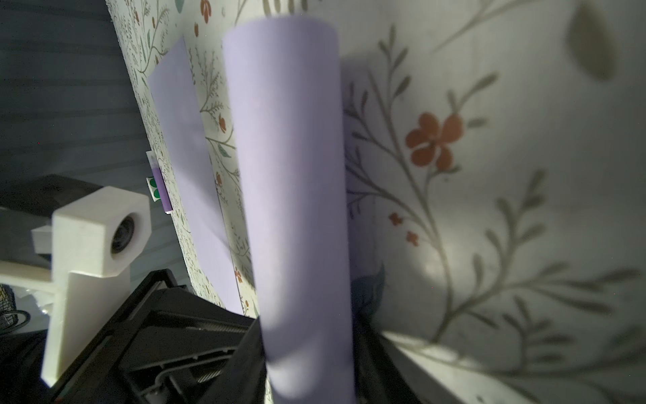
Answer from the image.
Say how far the tool tip is from the paper @ (196, 163). Reply in plain English.

I estimate 0.205 metres.

